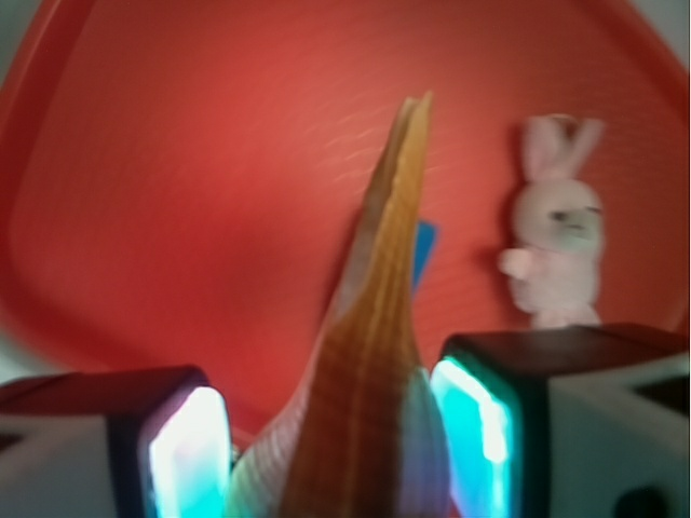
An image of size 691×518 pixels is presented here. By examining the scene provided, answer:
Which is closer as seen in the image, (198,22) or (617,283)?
(198,22)

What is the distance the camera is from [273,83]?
6.43 inches

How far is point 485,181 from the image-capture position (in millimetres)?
177

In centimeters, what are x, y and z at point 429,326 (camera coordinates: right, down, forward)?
(5.5, 3.4, 19.3)

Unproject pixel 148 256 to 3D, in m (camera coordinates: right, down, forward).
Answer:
(-0.091, -0.004, 0.178)

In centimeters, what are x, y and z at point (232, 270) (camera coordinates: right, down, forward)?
(-4.9, 0.3, 18.1)

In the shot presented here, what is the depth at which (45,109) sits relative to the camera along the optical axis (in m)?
0.159

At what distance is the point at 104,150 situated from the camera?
0.545 ft

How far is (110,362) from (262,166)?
12.9cm

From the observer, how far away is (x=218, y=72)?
6.35 inches

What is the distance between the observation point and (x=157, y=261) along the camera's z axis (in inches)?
7.03

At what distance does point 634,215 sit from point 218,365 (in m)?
0.245

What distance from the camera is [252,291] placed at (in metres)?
0.184

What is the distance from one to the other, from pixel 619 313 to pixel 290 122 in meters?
0.216

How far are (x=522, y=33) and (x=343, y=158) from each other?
0.106m

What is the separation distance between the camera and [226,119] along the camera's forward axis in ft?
0.545

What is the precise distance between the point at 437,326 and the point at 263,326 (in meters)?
0.094

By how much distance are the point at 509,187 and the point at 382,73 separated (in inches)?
3.33

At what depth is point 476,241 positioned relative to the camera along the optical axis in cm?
18.4
